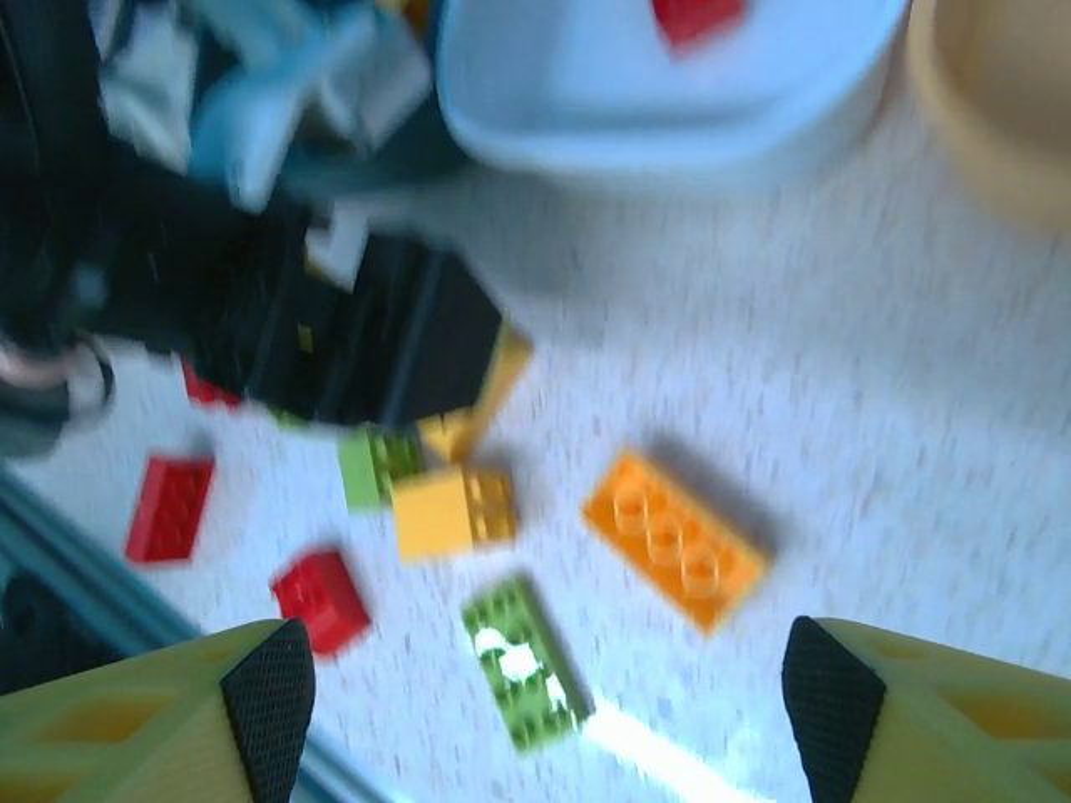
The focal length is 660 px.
### So how long's the green brick at (544,706) in inches? Use a full sentence.
The length of the green brick at (544,706) is about 2.5 inches.

### how wide would u say the green brick at (544,706) is
Answer in inches. Use a full sentence.
A grasp on the green brick at (544,706) requires a jaw opening of about 1.3 inches.

### Depth-wise, the green brick at (544,706) or the white container at (566,91): which comes first? Use a full sentence.
Comparing the green brick at (544,706) and the white container at (566,91), the smaller distance from the camera belongs to the green brick.

